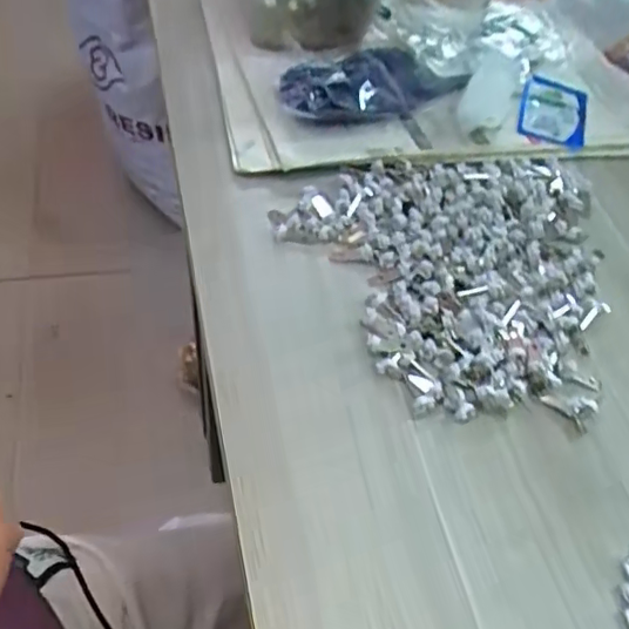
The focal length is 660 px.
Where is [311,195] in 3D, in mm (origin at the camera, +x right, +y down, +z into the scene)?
(-2, -68, 372)

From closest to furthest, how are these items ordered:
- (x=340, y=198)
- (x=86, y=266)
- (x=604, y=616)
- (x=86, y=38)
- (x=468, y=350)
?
(x=604, y=616) → (x=468, y=350) → (x=340, y=198) → (x=86, y=38) → (x=86, y=266)

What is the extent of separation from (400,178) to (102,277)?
960 mm

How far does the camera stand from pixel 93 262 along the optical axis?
1.226 metres

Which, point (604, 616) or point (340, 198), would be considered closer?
point (604, 616)

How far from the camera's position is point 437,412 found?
30.8 centimetres

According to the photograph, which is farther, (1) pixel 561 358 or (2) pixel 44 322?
(2) pixel 44 322

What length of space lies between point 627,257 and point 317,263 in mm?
199

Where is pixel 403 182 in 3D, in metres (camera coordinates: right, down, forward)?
(0.051, -0.076, 0.380)

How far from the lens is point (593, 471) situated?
300 millimetres

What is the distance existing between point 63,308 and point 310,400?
108.5 centimetres

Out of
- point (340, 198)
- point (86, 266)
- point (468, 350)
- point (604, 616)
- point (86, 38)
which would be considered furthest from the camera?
point (86, 266)

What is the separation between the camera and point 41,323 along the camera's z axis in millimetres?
1290

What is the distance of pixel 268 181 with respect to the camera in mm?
378

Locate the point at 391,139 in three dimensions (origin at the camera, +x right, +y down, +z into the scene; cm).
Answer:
(4.7, -10.8, 40.4)

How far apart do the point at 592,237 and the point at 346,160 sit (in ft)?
0.497

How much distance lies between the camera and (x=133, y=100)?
1.000 meters

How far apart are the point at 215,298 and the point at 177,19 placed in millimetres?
241

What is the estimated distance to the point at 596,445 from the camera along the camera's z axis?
306 millimetres

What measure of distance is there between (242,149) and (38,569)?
0.987 ft

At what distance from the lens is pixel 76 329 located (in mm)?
1296

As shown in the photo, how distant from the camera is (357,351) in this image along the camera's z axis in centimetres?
32.7

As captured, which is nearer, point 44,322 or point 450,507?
point 450,507
